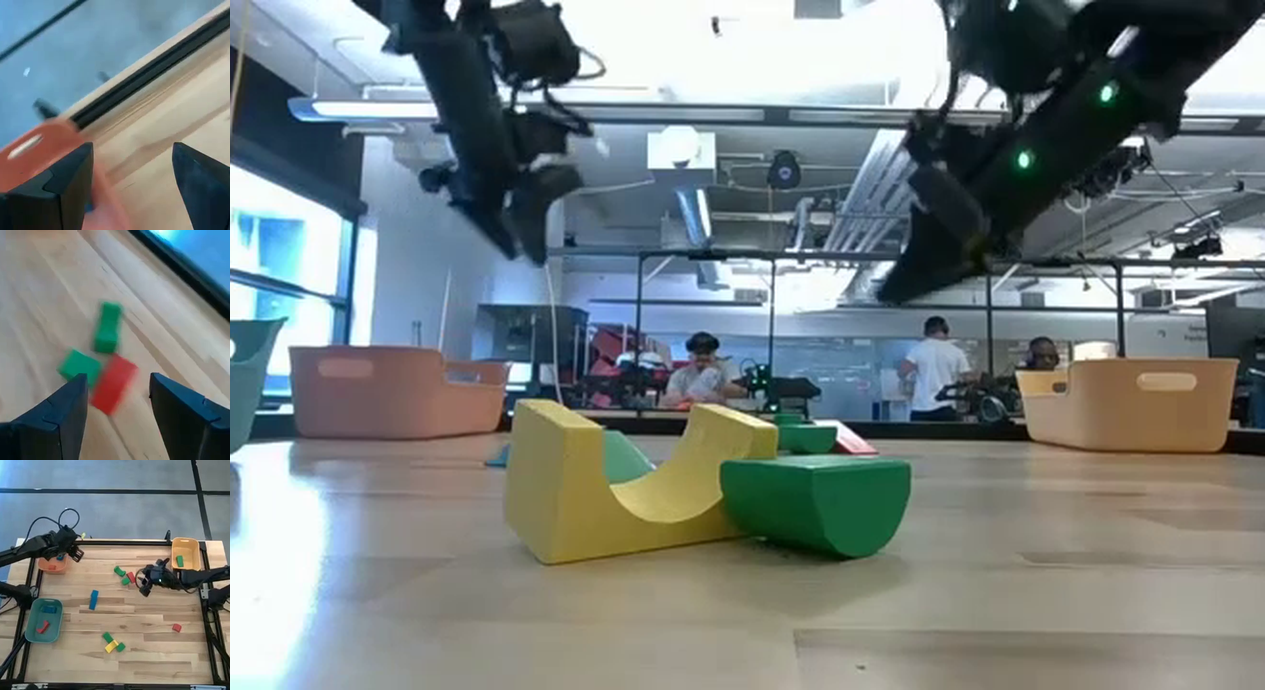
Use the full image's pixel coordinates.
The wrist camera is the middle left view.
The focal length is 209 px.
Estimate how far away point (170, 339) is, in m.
0.278
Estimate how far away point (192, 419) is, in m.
0.065
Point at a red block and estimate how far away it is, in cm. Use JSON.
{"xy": [113, 383], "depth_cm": 21.9}
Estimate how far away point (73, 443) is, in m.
0.076
